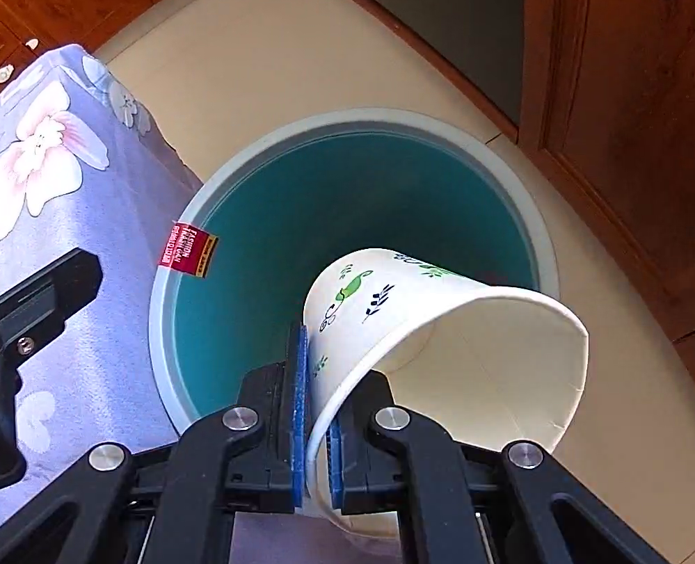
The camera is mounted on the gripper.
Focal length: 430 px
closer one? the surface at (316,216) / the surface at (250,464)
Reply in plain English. Between the surface at (250,464) and the surface at (316,216), the nearer to the camera turns out to be the surface at (250,464).
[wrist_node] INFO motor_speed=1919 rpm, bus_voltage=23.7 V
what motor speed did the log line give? 1919 rpm
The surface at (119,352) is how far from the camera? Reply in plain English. Measured from the camera, the surface at (119,352) is 21.2 centimetres away.
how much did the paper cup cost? Can't tell from the photo
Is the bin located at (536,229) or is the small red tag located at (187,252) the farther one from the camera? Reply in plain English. In this photo, of the bin located at (536,229) and the small red tag located at (187,252), the more distant one is the small red tag.
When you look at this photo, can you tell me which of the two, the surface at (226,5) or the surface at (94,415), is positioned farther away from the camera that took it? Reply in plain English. Between the surface at (226,5) and the surface at (94,415), the more distant from the lens is the surface at (226,5).
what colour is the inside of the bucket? The inside of the bucket is teal.
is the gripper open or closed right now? Closed on the cup's wall
